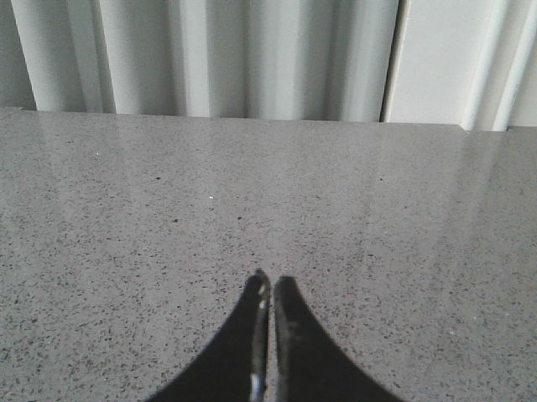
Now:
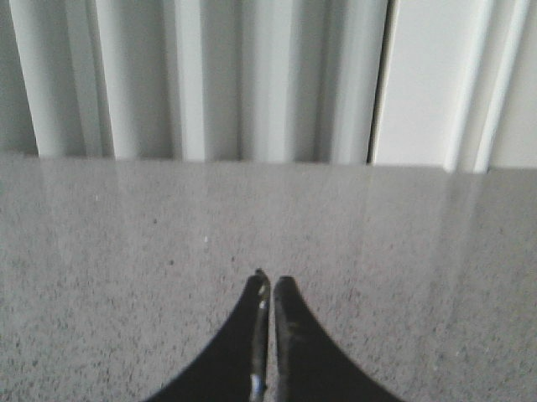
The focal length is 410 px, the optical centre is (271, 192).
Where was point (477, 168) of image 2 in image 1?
[496, 127]
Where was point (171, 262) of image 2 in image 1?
[175, 220]
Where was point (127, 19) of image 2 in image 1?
out of view
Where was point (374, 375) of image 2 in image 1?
[387, 339]
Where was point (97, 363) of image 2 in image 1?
[99, 322]
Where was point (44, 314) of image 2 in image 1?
[44, 271]
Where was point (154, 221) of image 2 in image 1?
[157, 178]
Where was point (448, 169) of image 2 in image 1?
[466, 127]
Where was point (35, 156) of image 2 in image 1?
[33, 110]
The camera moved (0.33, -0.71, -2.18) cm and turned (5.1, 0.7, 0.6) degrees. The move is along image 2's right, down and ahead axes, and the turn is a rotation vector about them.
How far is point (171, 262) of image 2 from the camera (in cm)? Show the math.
Same point in image 1: (175, 220)
Lens distortion: small
Corrected for the turn = (175, 220) rotated by (-5.1, -0.7, -0.6) degrees = (169, 258)
Parallax in y = 258 - 262 = -4 px, too small to triangulate
Depth by eye ≈ 40.1 cm
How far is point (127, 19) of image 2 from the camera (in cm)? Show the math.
Same point in image 1: out of view, so can't triangulate
Depth by eye ≈ 60.3 cm
